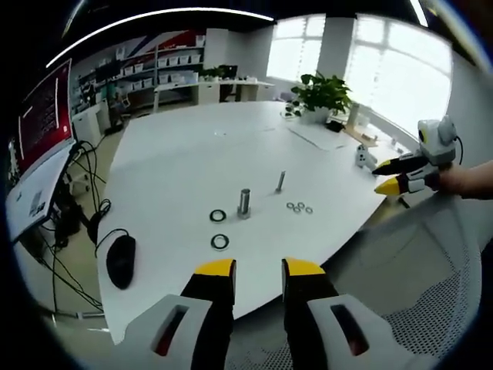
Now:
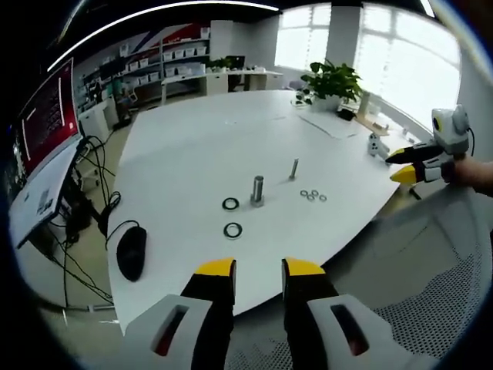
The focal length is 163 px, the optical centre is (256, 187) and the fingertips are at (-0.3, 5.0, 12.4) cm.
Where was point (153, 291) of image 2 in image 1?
[143, 299]
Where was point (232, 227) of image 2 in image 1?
[219, 238]
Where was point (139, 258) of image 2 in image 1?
[128, 267]
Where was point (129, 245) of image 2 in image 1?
[119, 253]
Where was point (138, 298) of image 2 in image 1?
[128, 306]
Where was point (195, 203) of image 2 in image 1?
[183, 213]
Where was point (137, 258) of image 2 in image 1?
[127, 266]
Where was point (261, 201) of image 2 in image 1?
[248, 213]
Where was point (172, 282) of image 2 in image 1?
[162, 290]
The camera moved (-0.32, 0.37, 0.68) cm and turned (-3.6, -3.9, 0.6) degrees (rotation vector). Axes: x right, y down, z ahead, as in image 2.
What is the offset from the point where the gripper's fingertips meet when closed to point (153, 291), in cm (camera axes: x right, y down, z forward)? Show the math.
In image 1: (143, 299)
Lens distortion: too large to triangulate
Depth by eye ≈ 19.1 cm
Right of the camera ≈ -17.3 cm
Down from the camera ≈ 17.5 cm
From the fingertips = (right, down, depth) − fingertips = (-17.3, 17.5, 19.1) − (-0.3, 5.0, 12.4) = (-17.0, 12.5, 6.7) cm
Would the fingertips close on that exact spot? no
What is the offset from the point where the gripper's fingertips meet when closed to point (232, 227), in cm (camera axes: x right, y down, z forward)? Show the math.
In image 1: (219, 238)
Lens distortion: small
Without the rotation = (219, 238) rotated by (3.6, 3.9, -0.6) degrees = (232, 227)
Disparity in x = 232 − 232 = 0 px, too small to triangulate
Depth by eye ≈ 29.9 cm
Right of the camera = (x − centre x) × depth ÷ focal length = (232 − 256) × 29.9 ÷ 163 = -4.4 cm
Down from the camera = (y − centre y) × depth ÷ focal length = (227 − 187) × 29.9 ÷ 163 = 7.3 cm
From the fingertips = (right, down, depth) − fingertips = (-4.4, 7.3, 29.9) − (-0.3, 5.0, 12.4) = (-4.1, 2.3, 17.5) cm
Would the fingertips close on that exact spot? no
